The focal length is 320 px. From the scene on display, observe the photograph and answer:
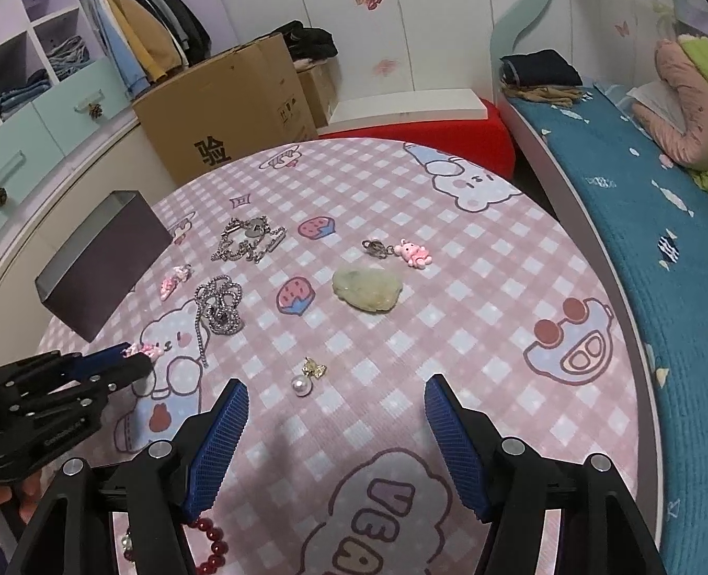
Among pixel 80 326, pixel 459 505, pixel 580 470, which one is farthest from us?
pixel 80 326

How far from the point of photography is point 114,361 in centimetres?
18.4

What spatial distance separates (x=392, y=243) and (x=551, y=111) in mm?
1174

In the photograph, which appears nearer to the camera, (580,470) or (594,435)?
(580,470)

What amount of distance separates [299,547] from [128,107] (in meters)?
1.307

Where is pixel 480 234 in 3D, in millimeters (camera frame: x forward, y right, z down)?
(209, 87, -37)

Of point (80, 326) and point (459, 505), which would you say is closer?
point (459, 505)

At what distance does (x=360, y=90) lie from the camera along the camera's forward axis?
4.361ft

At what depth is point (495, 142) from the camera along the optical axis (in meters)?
1.092

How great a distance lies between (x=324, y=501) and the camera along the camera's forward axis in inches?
4.94

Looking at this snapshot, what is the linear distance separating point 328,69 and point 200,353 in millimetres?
1485

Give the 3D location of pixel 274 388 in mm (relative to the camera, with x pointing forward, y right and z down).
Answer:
(170, -44, 56)

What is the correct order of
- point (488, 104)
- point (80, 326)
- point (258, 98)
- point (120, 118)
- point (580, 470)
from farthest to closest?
1. point (488, 104)
2. point (120, 118)
3. point (258, 98)
4. point (80, 326)
5. point (580, 470)

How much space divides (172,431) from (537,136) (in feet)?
3.816

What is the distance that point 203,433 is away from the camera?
0.079m

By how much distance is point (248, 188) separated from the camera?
0.322m

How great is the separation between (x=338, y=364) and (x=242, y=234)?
6.30 inches

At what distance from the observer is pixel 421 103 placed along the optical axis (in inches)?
45.76

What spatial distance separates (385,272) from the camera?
20.3 centimetres

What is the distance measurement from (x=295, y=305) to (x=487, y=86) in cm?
153.8

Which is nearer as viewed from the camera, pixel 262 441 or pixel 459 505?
pixel 459 505

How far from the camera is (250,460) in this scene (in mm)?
144

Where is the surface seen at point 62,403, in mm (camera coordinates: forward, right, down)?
(114, -159, 61)
